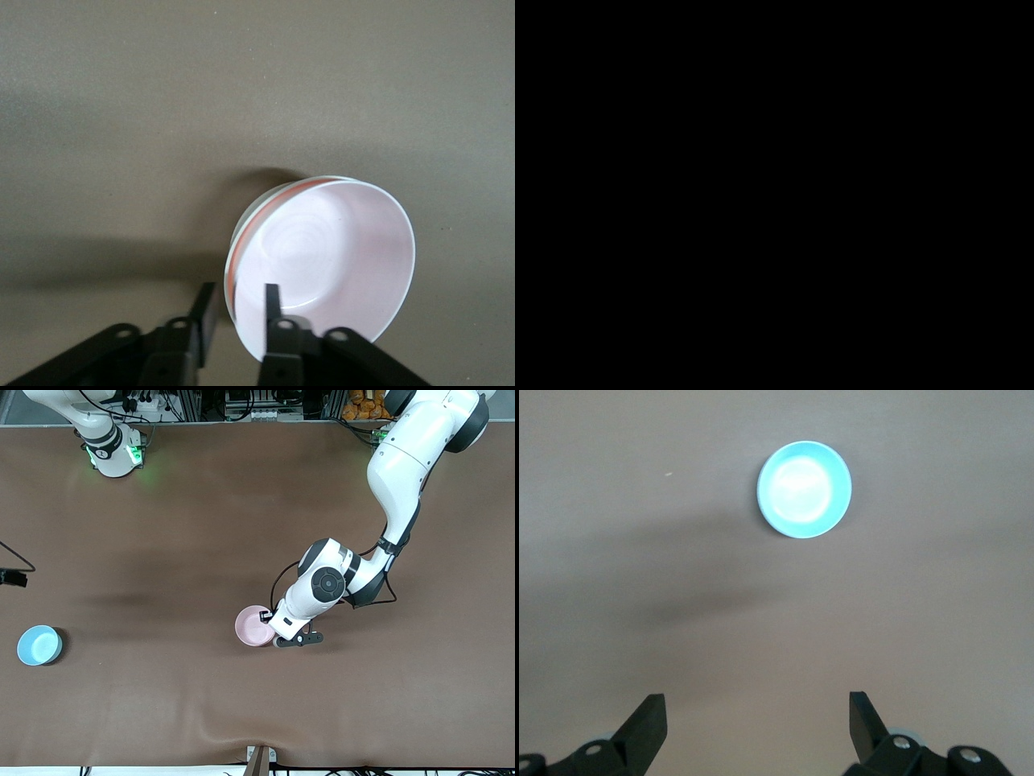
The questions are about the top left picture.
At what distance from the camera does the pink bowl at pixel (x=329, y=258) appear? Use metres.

0.216m.

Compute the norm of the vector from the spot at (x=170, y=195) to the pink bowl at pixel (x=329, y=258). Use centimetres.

11.5cm.

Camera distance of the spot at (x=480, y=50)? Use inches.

9.0in.

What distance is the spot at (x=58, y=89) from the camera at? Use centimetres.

16.5cm.

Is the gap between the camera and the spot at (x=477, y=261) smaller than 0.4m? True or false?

True.

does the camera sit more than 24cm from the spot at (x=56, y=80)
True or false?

False.

